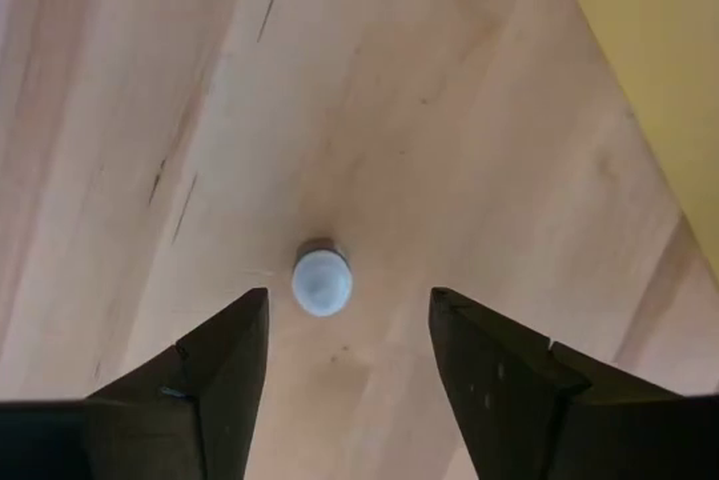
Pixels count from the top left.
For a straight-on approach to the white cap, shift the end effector 1 centimeter to the left and 0 centimeters up.
